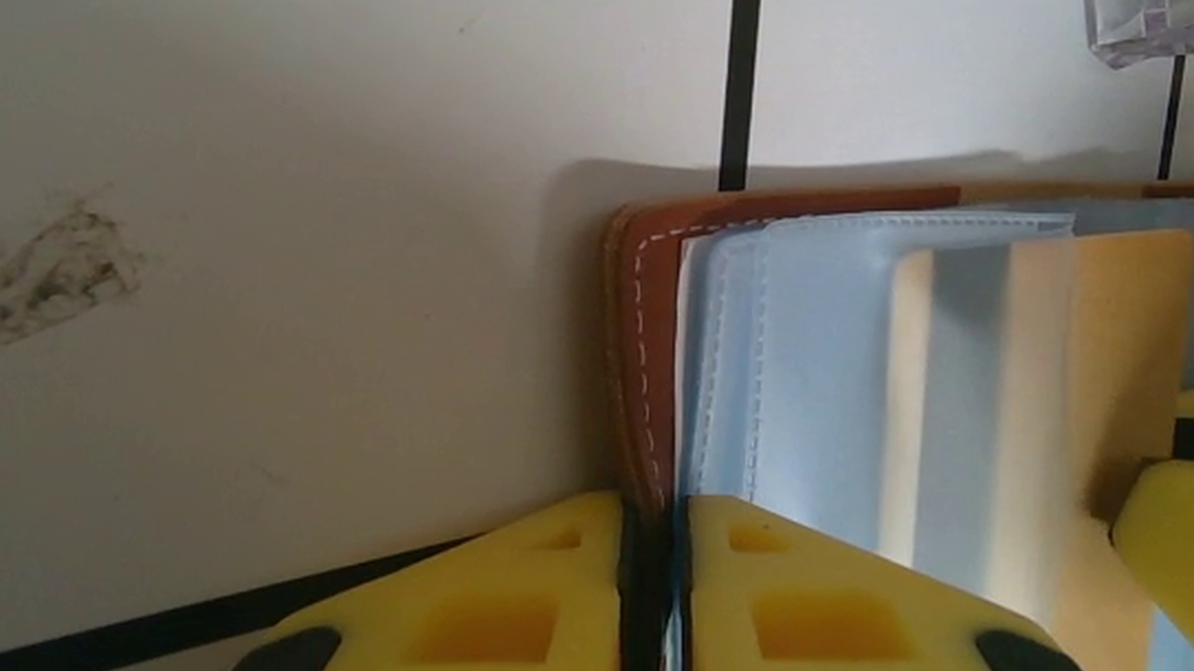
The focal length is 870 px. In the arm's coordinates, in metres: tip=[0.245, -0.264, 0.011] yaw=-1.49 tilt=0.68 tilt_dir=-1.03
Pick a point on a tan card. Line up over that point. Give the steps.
Tan card: pixel (1126, 368)
Spot straight below the gripper: (657, 535)
Offset right in the picture: about 0.076 m
Offset up in the picture: about 0.006 m
Picture right, in the arm's axes = (cos(yaw), sin(yaw)) = (cos(-1.49), sin(-1.49)) = (0.081, -0.997)
Picture up, in the arm's axes = (-sin(yaw), cos(yaw)) = (0.997, 0.081)
Move = offset right * picture right + offset up * picture up = 0.076 * (0.081, -0.997) + 0.006 * (0.997, 0.081) = (0.012, -0.075) m
Goal = tip + move = (0.245, -0.264) + (0.012, -0.075) = (0.257, -0.339) m
Length of the move = sqrt(0.012^2 + (-0.075)^2) = 0.076 m
Lined up before moving (within 0.02 m)? 0.076 >= 0.02, so no
